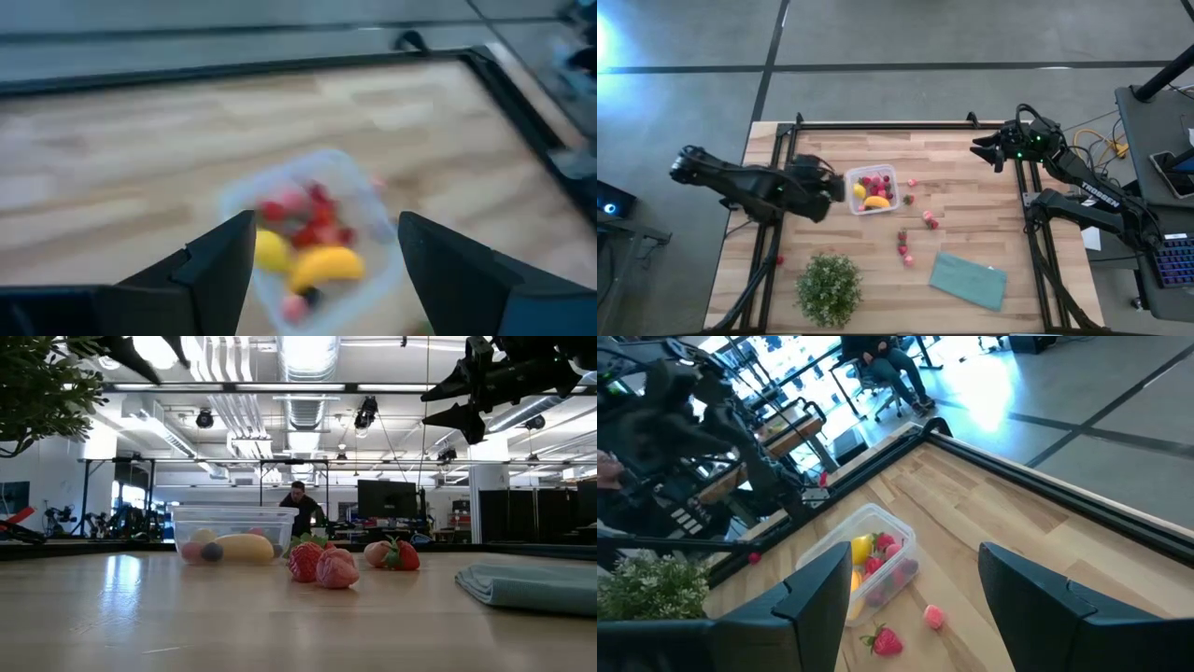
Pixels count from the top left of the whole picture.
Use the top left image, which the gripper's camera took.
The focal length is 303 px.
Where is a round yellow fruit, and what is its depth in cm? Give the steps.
Pixel: (270, 251)
Edges: (270, 272), (275, 233)
Apparent span = √((275 − 270)² + (272 − 233)²) = 39 px
True span ≈ 4.9 cm
Distance = focal length × true span / apparent span = 303 × 4.9 / 39 = 38.1 cm
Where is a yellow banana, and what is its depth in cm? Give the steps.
Pixel: (326, 266)
Edges: (289, 274), (361, 258)
Apparent span = √((361 − 289)² + (274 − 258)²) = 74 px
True span ≈ 9.8 cm
Distance = focal length × true span / apparent span = 303 × 9.8 / 74 = 40.1 cm
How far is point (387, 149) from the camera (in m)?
0.53
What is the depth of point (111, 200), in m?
0.36
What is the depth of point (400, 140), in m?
0.55
